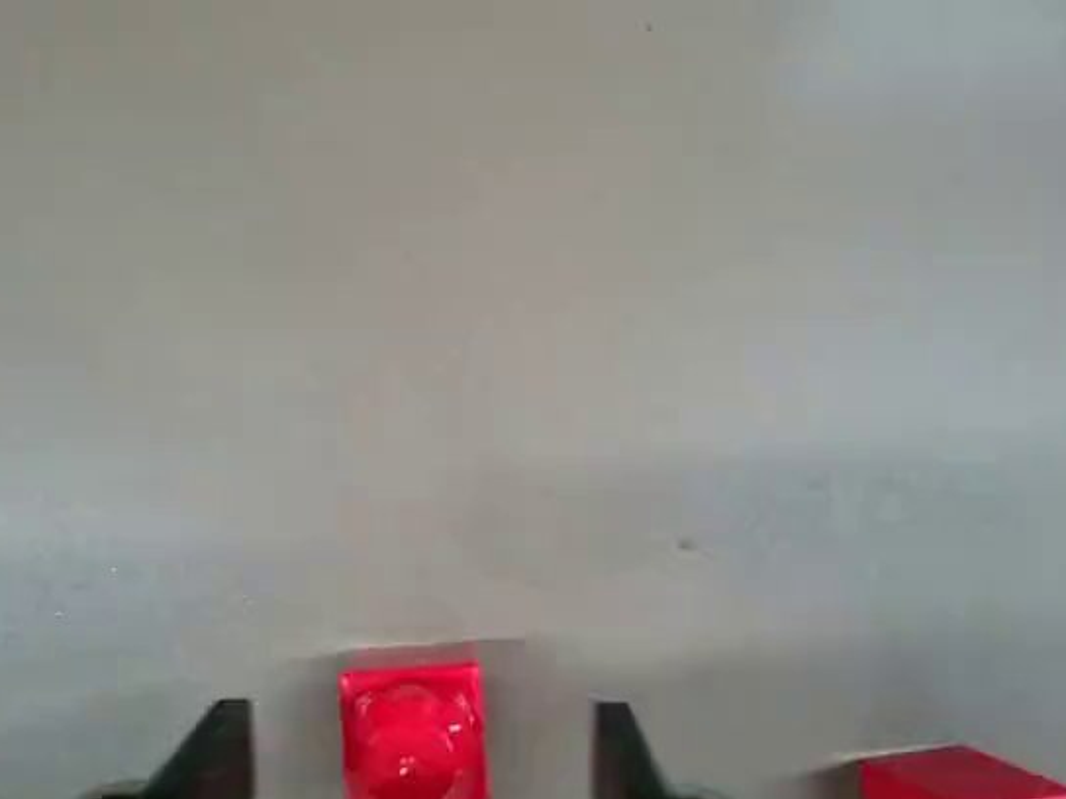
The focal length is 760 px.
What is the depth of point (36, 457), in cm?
20.7
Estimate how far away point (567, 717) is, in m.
0.20
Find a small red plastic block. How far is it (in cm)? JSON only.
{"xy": [412, 727], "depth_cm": 16.0}
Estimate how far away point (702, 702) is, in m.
0.20
